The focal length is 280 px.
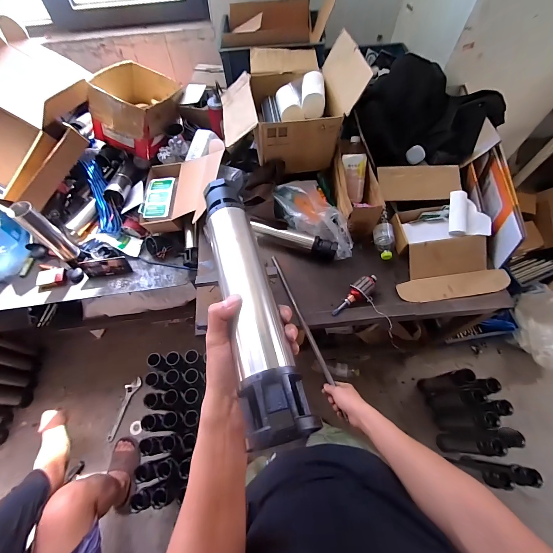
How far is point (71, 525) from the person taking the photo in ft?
2.68

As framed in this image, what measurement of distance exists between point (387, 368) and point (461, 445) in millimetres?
417

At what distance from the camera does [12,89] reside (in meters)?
1.00

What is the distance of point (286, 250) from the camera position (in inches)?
36.80

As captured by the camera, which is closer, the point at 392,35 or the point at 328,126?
the point at 328,126

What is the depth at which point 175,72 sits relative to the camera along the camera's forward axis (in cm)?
137.1

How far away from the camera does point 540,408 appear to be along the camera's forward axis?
1.47m

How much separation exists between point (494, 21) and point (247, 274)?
4.805 feet

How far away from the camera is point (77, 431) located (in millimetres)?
1365

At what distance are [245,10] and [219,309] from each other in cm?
138.5

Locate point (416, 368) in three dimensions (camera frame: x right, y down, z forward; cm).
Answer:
(73.2, 48.3, 149.4)

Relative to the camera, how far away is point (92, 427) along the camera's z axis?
1.38m

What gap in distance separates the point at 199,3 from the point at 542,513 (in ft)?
8.95

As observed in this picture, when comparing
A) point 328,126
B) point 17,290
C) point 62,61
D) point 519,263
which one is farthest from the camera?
point 519,263

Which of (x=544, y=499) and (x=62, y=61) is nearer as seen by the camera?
(x=62, y=61)

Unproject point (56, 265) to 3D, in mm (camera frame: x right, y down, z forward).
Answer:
(-866, -44, 1087)

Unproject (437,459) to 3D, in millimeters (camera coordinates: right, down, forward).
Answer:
(241, 275, 430)

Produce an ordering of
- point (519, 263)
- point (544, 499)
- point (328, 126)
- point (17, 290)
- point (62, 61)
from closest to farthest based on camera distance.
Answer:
point (328, 126)
point (17, 290)
point (62, 61)
point (544, 499)
point (519, 263)

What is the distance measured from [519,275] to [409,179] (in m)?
1.23

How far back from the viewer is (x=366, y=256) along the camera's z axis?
3.077 feet

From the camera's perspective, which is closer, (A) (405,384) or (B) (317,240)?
(B) (317,240)

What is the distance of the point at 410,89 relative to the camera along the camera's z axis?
941 millimetres

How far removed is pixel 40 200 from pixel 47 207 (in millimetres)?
55
